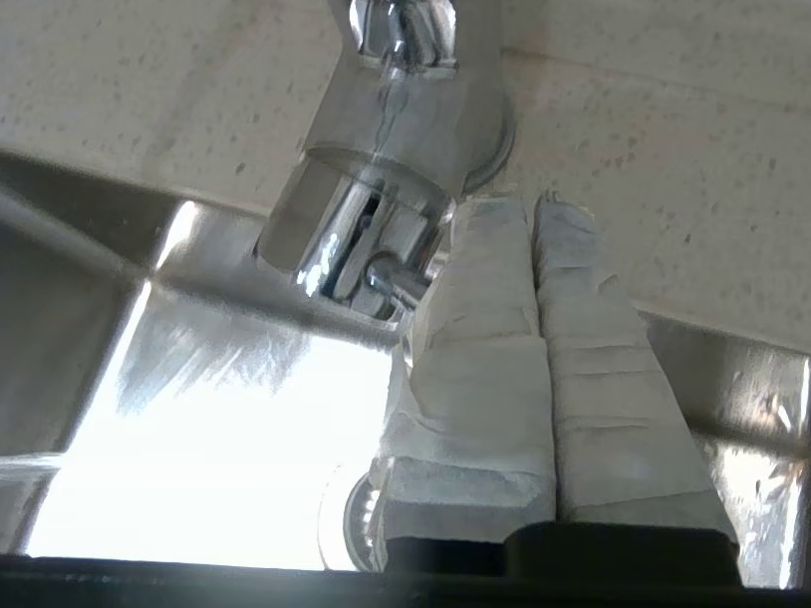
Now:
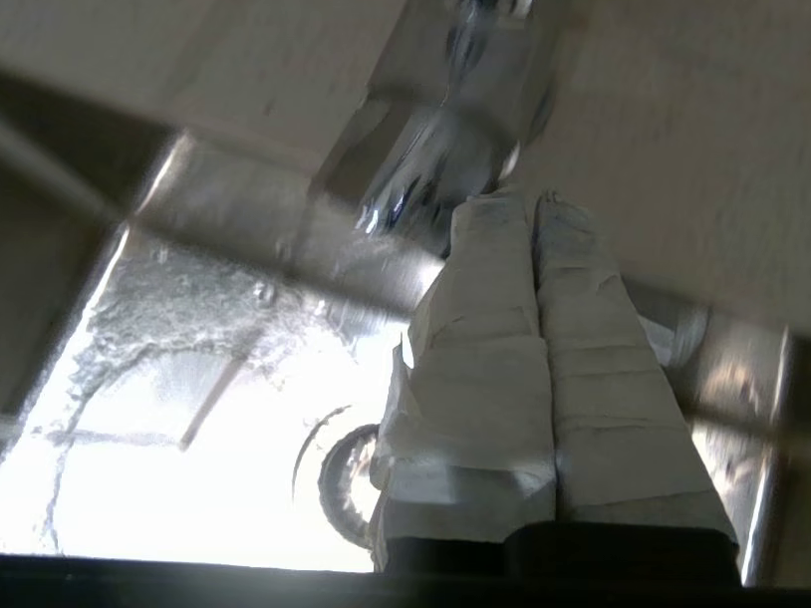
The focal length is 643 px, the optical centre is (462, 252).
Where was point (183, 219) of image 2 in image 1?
[197, 273]
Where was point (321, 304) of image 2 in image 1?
[335, 345]
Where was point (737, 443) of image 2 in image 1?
[765, 460]
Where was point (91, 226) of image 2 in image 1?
[114, 284]
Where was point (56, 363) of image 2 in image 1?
[90, 416]
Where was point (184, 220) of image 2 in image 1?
[198, 274]
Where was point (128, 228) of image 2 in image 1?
[149, 284]
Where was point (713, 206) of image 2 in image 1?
[682, 227]
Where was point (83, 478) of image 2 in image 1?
[120, 526]
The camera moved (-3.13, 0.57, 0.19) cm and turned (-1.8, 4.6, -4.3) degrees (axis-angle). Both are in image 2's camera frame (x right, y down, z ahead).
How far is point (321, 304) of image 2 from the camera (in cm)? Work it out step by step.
Match in image 1: (335, 345)
Lens distortion: small
Corrected for the turn = (335, 345) rotated by (1.8, -4.6, 4.3) degrees = (275, 314)
Disparity in x = 275 - 321 = -46 px
Pixels from centre = 275 - 462 = -187 px
Depth = (focal length * move right - pixels from centre * move ahead) / disparity = (643 * (-3.13) - (-187) * 0.19) / (-46) = (-2012.59 - (-35.53)) / (-46) = -1977.06 / (-46) = 43.0 cm
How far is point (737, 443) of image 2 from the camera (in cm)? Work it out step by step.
Match in image 1: (765, 460)
Lens distortion: small
Corrected for the turn = (765, 460) rotated by (1.8, -4.6, 4.3) degrees = (687, 451)
Disparity in x = 687 - 737 = -50 px
Pixels from centre = 687 - 462 = 225 px
Depth = (focal length * move right - pixels from centre * move ahead) / disparity = (643 * (-3.13) - 225 * 0.19) / (-50) = (-2012.59 - 42.75) / (-50) = -2055.34 / (-50) = 41.1 cm
